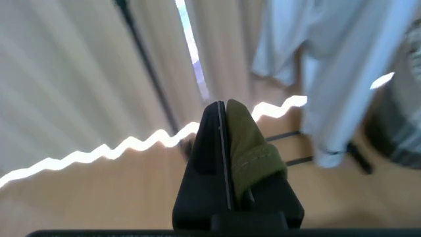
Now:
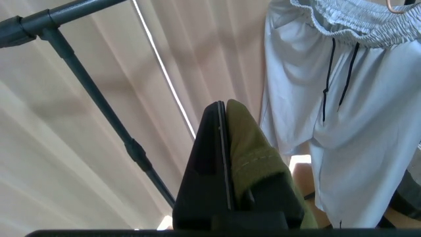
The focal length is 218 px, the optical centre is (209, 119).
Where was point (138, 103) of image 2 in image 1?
out of view
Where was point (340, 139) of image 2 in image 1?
[330, 34]
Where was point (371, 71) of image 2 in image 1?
out of view
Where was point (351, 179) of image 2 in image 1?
[334, 82]
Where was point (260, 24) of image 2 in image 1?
out of view
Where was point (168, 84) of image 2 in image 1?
out of view
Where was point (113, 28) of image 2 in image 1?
out of view
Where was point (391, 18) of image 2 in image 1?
out of view
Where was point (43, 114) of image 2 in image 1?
out of view
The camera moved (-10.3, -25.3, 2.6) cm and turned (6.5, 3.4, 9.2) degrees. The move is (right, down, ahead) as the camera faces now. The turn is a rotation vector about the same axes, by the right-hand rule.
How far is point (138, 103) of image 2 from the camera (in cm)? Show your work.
In image 1: out of view, so can't triangulate
Depth by eye ≈ 79.6 cm
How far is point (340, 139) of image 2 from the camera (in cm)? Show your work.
In image 1: (330, 34)
Lens distortion: small
Corrected for the turn = (330, 34) rotated by (-6.5, -3.4, -9.2) degrees = (297, 47)
Shift in y = 47 − 139 = -92 px
Pixels from centre = 47 − 119 = -72 px
Depth = (focal length × move down − pixels from centre × move ahead) ÷ shift = (218 × (-25.3) − (-72) × 2.6) ÷ (-92) = (-5515.4 − (-187.2)) ÷ (-92) = -5328.2 ÷ (-92) = 57.9 cm
